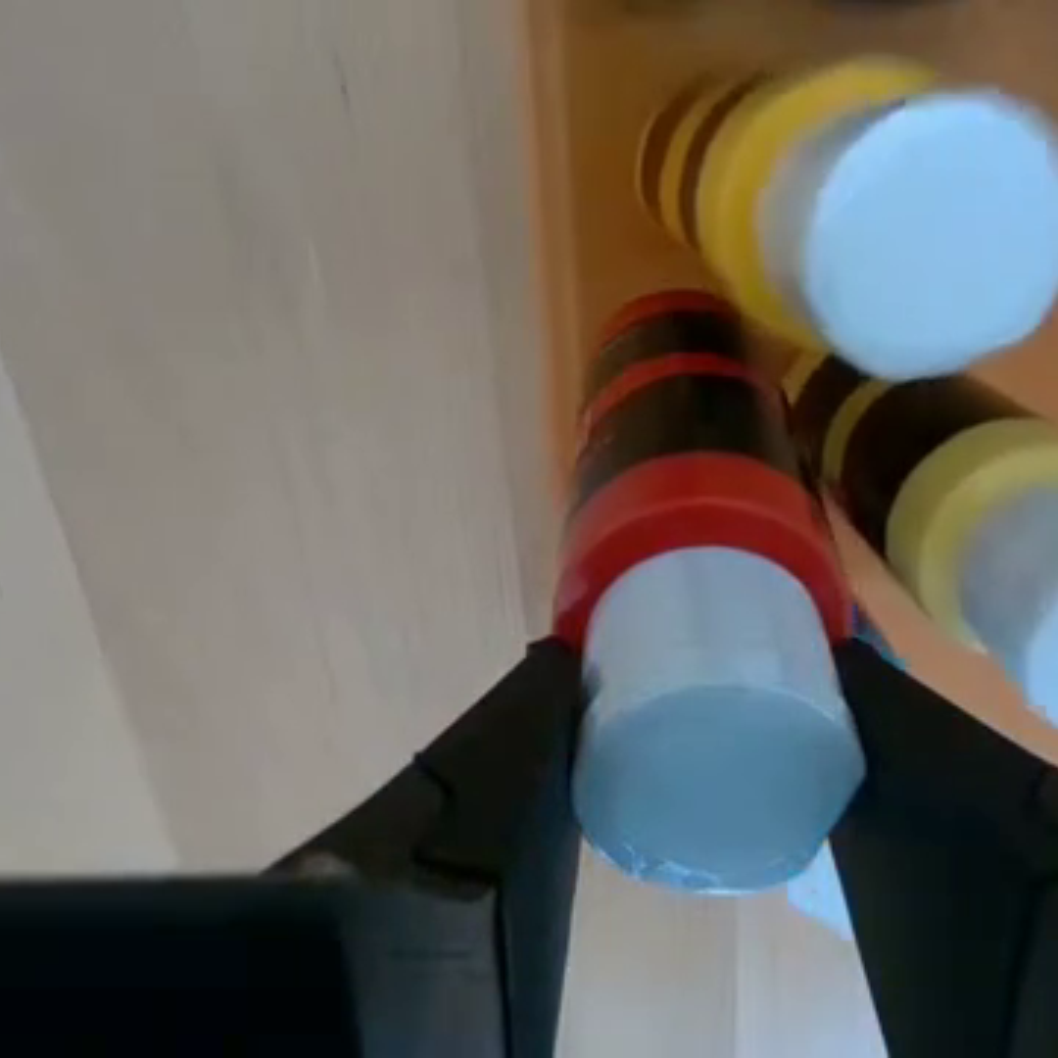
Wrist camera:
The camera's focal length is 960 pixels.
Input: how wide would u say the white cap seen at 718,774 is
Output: 0.9 in.
